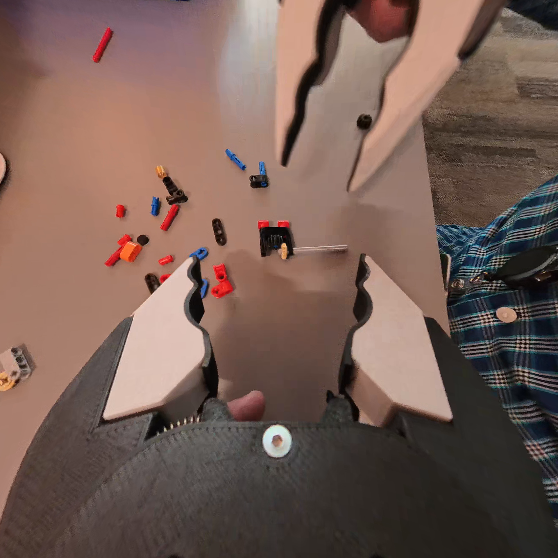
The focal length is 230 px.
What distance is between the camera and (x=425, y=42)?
3.66 inches

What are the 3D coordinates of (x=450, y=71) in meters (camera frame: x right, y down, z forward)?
(0.070, -0.084, 0.095)

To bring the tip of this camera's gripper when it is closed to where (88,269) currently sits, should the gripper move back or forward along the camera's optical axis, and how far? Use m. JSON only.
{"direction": "forward", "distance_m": 0.033}

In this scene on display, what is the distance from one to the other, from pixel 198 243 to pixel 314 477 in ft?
0.582

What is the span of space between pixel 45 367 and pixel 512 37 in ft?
8.067

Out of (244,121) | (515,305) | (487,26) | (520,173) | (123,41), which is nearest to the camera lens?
(487,26)

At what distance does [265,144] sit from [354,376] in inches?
8.63

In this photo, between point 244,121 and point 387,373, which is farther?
point 244,121

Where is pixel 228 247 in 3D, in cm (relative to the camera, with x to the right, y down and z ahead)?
(-4.1, -2.6, 19.1)

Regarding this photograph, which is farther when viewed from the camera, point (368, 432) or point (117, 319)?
point (117, 319)

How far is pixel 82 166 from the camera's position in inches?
8.29

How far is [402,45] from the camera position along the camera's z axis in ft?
0.836

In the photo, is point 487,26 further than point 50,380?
No

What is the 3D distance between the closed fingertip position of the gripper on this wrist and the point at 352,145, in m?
0.146

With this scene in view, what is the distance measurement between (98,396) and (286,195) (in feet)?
0.609

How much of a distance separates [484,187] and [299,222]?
1.351 m

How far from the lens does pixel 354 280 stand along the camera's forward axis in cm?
18.4

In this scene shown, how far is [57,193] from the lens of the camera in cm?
20.3

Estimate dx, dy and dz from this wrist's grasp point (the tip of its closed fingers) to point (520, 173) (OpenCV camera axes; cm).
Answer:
(114.6, -48.3, 95.9)

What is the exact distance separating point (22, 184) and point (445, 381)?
12.77 inches

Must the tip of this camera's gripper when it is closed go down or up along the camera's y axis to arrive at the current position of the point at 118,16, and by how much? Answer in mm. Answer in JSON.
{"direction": "up", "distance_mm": 282}

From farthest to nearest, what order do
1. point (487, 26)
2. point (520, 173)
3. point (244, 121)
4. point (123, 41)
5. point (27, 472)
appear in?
1. point (520, 173)
2. point (123, 41)
3. point (244, 121)
4. point (487, 26)
5. point (27, 472)

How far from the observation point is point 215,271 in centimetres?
17.8

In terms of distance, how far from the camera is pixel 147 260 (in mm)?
187

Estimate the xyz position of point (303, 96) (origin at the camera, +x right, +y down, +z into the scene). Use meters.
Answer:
(0.013, -0.096, 0.123)

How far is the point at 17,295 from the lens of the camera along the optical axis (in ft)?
0.585

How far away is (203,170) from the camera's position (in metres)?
0.211
